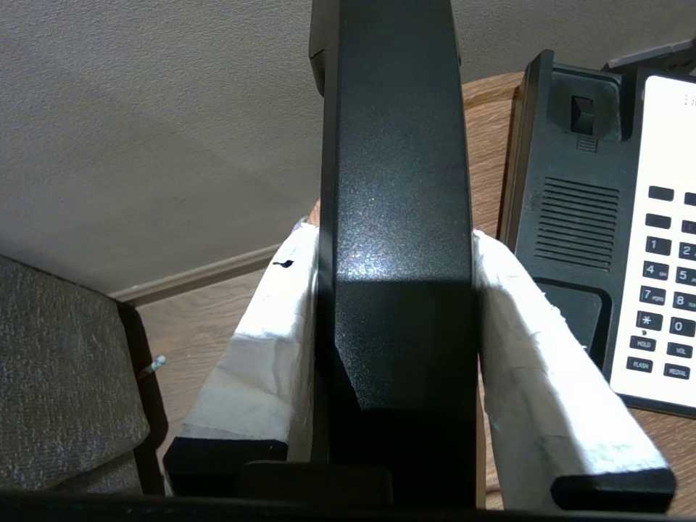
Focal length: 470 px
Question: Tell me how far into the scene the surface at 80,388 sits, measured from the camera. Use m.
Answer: Somewhere near 0.58m.

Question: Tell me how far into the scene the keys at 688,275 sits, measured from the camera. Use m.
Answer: Somewhere near 0.27m.

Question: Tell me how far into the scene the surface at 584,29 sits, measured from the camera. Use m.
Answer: Somewhere near 0.48m.

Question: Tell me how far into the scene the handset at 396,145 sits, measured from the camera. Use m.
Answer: Somewhere near 0.11m.

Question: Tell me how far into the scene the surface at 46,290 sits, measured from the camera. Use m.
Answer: Somewhere near 0.59m.

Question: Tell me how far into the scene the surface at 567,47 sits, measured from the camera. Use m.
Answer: Somewhere near 0.50m.

